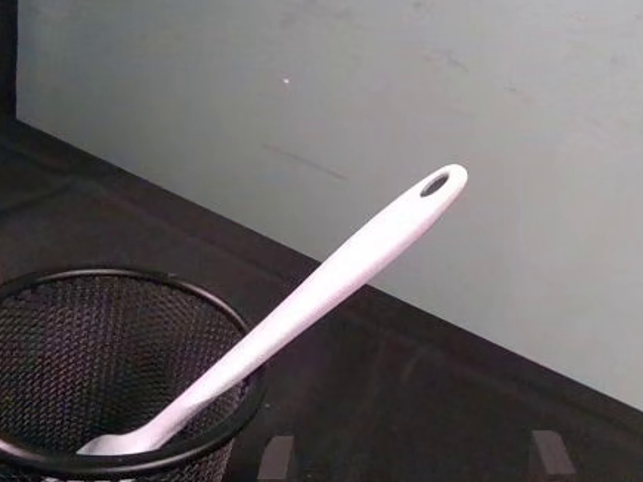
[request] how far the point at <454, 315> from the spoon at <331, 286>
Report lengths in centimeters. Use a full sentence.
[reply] The 3D distance between the point at <454, 315> and the spoon at <331, 286> comes to 61.6 cm.
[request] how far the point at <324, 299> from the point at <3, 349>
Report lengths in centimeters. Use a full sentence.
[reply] The 3D distance between the point at <324, 299> and the point at <3, 349> comes to 9.8 cm.
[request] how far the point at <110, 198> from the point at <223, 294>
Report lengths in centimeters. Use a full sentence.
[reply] The 3D distance between the point at <110, 198> and the point at <223, 294> comes to 12.7 cm.
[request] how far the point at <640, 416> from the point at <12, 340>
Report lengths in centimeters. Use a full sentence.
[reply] The 3D distance between the point at <640, 416> and the point at <12, 340> comes to 37.3 cm.
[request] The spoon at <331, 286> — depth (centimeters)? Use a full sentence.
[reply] In camera coordinates, the spoon at <331, 286> has a depth of 17.8 cm.
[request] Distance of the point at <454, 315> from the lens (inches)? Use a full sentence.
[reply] Measured from the camera, the point at <454, 315> is 30.0 in away.
